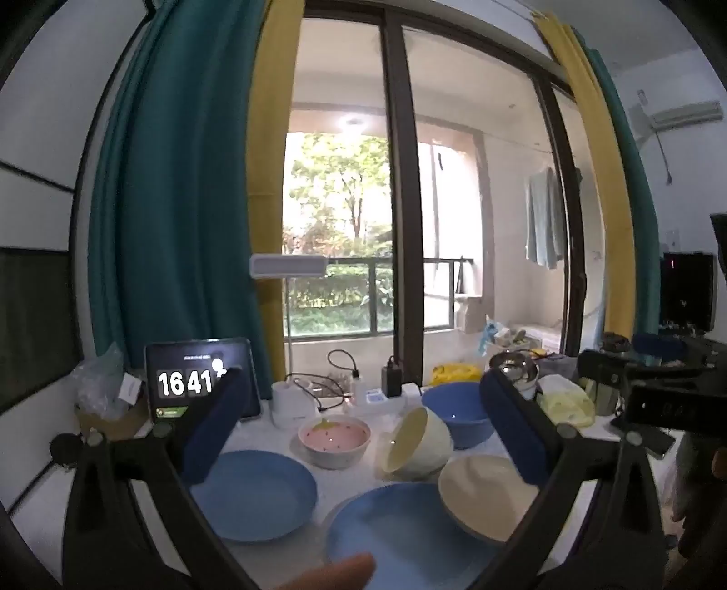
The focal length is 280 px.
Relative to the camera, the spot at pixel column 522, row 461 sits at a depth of 0.067 m.
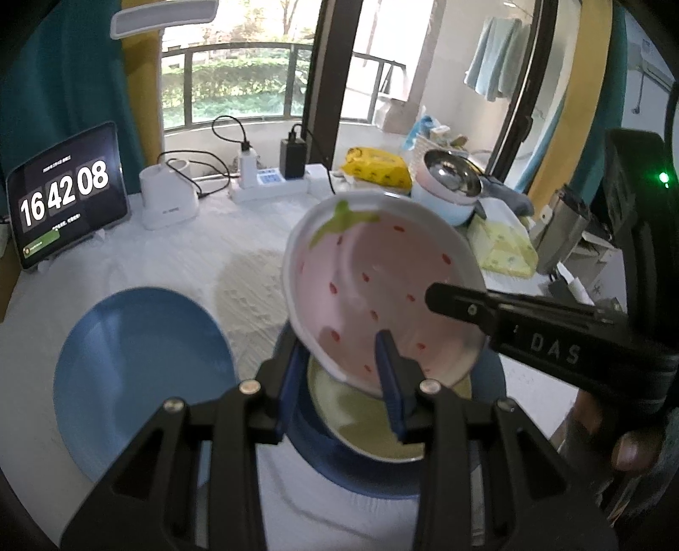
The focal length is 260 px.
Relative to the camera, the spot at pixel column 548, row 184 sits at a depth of 0.750 m.
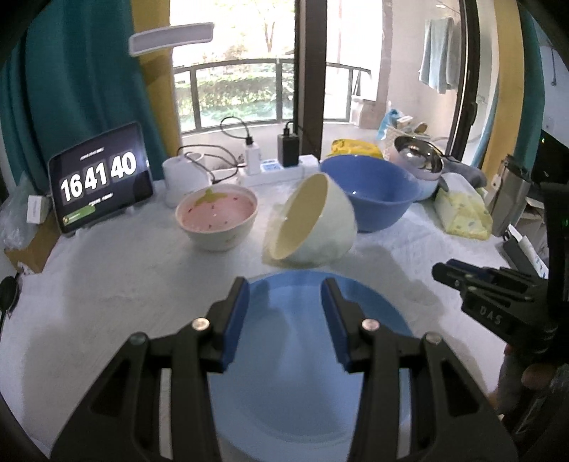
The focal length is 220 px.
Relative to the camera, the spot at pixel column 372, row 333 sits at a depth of 0.070 m.
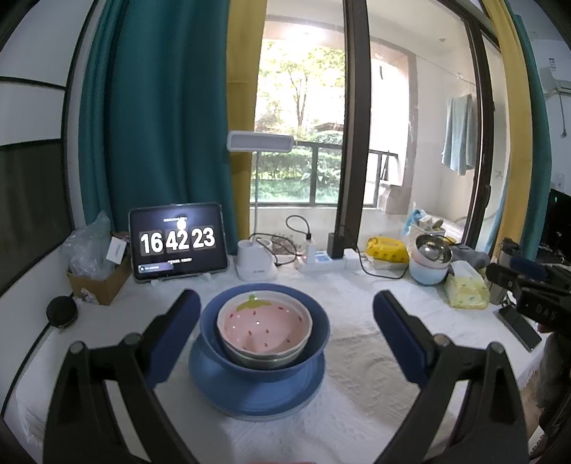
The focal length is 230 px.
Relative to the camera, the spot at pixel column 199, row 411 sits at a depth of 0.211 m.
